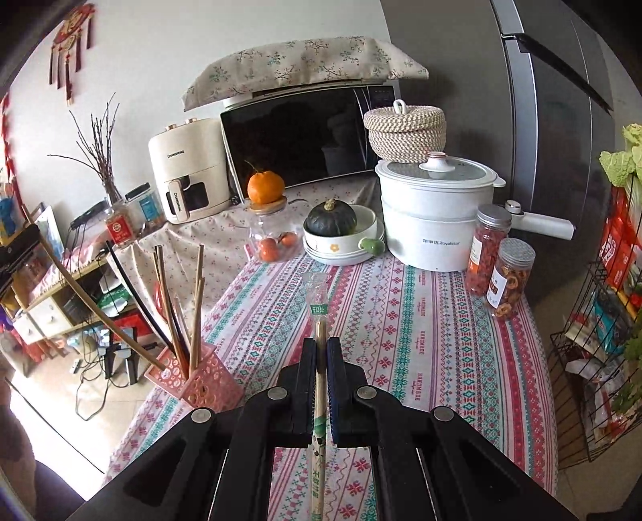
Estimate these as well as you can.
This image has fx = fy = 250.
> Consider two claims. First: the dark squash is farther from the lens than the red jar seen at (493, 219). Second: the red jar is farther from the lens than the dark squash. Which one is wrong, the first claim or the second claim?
the second claim
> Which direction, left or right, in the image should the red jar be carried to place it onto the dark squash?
left
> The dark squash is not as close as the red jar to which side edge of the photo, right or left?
right
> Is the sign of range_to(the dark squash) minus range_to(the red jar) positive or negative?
positive
